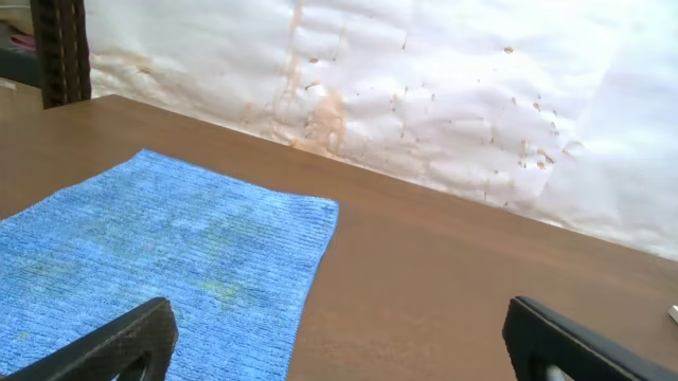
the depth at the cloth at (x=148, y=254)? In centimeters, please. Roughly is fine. Depth: 33 centimetres.
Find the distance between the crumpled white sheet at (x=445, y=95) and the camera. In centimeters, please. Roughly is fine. About 55 centimetres.
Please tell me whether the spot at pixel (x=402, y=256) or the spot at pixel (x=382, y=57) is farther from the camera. The spot at pixel (x=382, y=57) is deeper.
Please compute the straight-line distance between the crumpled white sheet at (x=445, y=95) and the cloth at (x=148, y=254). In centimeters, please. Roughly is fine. The distance is about 48 centimetres.
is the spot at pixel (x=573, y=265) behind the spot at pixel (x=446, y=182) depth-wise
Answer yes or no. no
